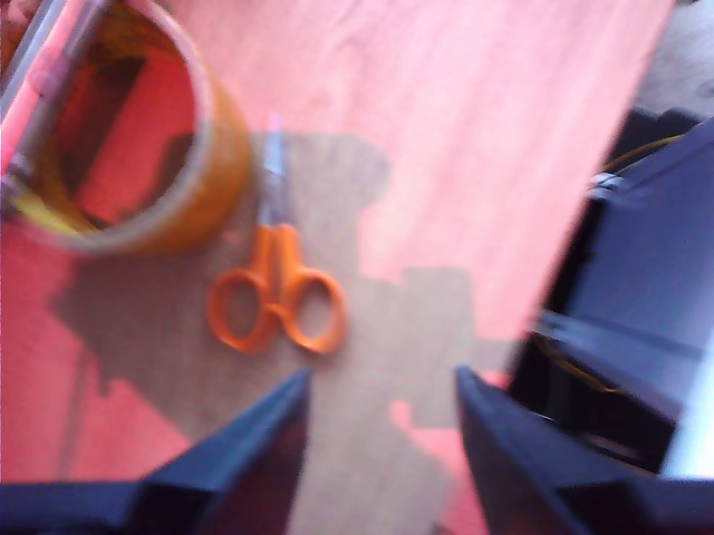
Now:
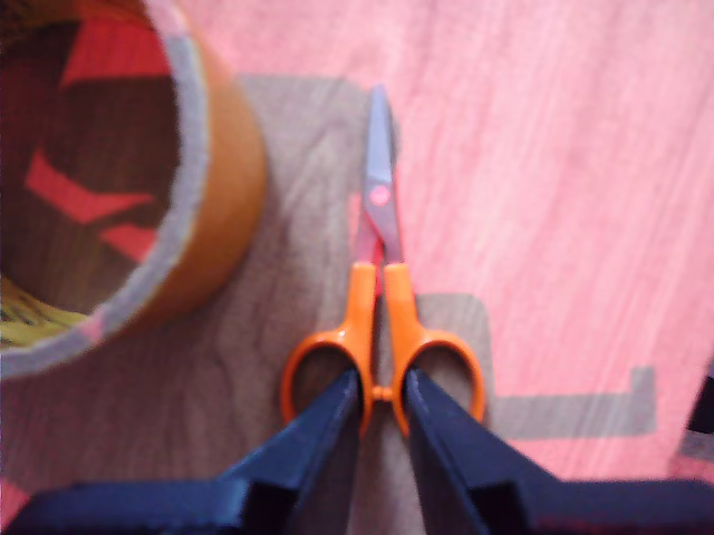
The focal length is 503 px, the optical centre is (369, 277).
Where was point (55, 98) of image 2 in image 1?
[123, 104]
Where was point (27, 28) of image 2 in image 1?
[112, 59]
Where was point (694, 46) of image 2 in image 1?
[529, 113]
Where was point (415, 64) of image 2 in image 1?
[350, 107]
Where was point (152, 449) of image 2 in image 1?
[151, 336]
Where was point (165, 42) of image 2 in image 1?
[192, 82]
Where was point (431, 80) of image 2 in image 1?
[359, 118]
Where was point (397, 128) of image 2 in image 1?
[335, 146]
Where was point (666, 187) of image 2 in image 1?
[503, 202]
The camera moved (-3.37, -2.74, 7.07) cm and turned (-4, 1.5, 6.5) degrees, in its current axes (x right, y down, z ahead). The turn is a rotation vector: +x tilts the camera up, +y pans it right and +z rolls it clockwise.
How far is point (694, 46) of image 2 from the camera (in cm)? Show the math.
Match in image 1: (529, 113)
Lens distortion: small
Without the rotation = (529, 113) rotated by (4, -1.5, -6.5) degrees = (497, 58)
Shift in x = 497 − 694 = -197 px
Pixels from centre = 497 − 369 = 128 px
Depth = (focal length × move right − pixels from centre × move ahead) / shift = (503 × (-3.37) − 128 × 7.07) / (-197) = (-1695.11 − 904.96) / (-197) = -2600.07 / (-197) = 13.2 cm
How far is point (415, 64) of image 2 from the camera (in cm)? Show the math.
Match in image 1: (350, 107)
Lens distortion: small
Without the rotation = (350, 107) rotated by (4, -1.5, -6.5) degrees = (314, 71)
Shift in x = 314 − 415 = -101 px
Pixels from centre = 314 − 369 = -55 px
Depth = (focal length × move right − pixels from centre × move ahead) / shift = (503 × (-3.37) − (-55) × 7.07) / (-101) = (-1695.11 − (-388.85)) / (-101) = -1306.26 / (-101) = 12.9 cm
